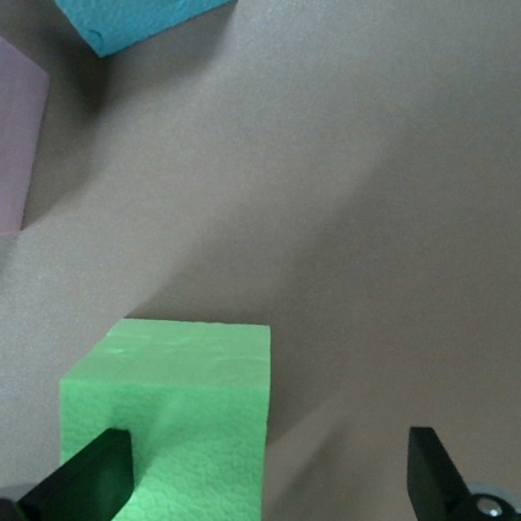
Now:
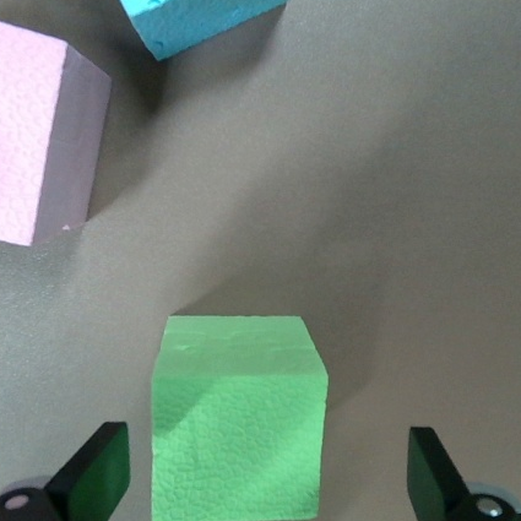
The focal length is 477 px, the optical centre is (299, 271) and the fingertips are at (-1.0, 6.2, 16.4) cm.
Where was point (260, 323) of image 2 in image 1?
[220, 330]
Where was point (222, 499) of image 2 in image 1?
out of view
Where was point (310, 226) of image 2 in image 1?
[270, 234]
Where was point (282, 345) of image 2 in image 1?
[232, 354]
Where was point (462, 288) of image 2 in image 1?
[436, 299]
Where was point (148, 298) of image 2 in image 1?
[91, 315]
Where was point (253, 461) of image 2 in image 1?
[179, 489]
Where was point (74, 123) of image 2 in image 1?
out of view
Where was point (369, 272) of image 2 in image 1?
[335, 283]
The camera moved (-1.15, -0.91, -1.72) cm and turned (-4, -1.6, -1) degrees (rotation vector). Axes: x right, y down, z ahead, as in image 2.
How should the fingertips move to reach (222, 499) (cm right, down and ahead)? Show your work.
Match in image 1: out of view, so can't triangulate
Estimated depth ~ 16.2 cm
Right of the camera = (x - centre x) * depth / focal length = (222 - 299) * 16.2 / 477 = -2.6 cm
Down from the camera = (y - centre y) * depth / focal length = (499 - 271) * 16.2 / 477 = 7.7 cm
From the fingertips = (right, down, depth) - fingertips = (-2.6, 7.7, 16.2) - (-1.0, 6.2, 16.4) = (-1.6, 1.5, -0.2) cm
Between the fingers? maybe
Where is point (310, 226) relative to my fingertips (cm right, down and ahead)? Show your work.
Match in image 1: (270, 234)
Lens distortion: small
Without the rotation = (270, 234) rotated by (4, 1.6, 1) degrees = (284, 200)
Shift in x = 284 - 310 = -26 px
Pixels from centre = 284 - 299 = -15 px
Depth = (focal length * move right - pixels from centre * move ahead) / shift = (477 * (-1.15) - (-15) * (-1.72)) / (-26) = (-548.55 - 25.8) / (-26) = -574.35 / (-26) = 22.1 cm
Right of the camera = (x - centre x) * depth / focal length = (310 - 299) * 22.1 / 477 = 0.5 cm
Down from the camera = (y - centre y) * depth / focal length = (226 - 271) * 22.1 / 477 = -2.1 cm
From the fingertips = (right, down, depth) - fingertips = (0.5, -2.1, 22.1) - (-1.0, 6.2, 16.4) = (1.5, -8.3, 5.7) cm
Between the fingers? no
